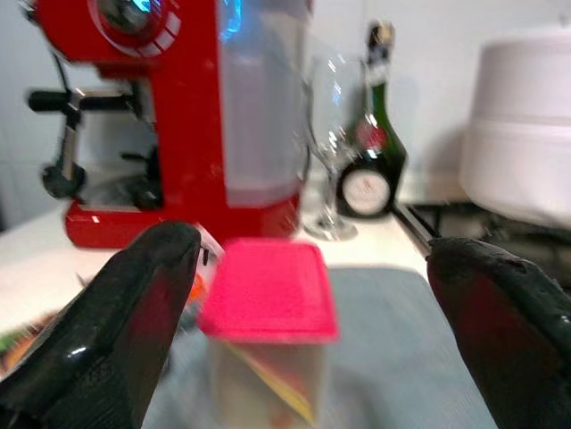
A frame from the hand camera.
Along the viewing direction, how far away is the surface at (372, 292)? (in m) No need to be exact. 0.29
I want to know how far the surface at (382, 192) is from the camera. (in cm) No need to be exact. 45
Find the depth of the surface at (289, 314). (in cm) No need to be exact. 16
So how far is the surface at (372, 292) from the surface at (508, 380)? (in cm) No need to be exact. 22
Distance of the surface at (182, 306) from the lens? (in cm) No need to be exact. 9
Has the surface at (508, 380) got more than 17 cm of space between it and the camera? no
